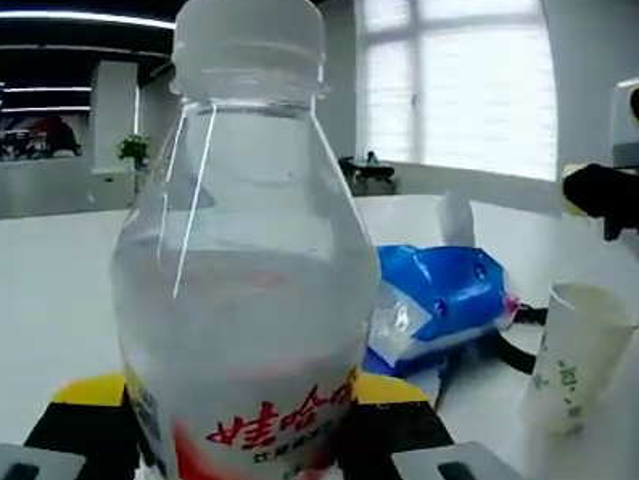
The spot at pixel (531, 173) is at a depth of 200.9 centimetres.
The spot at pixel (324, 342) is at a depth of 6.6 centimetres.
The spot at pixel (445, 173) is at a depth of 249.3 centimetres.
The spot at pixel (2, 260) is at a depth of 33.4 centimetres.
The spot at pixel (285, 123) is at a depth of 6.7 centimetres.
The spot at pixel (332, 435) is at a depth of 7.9 centimetres.
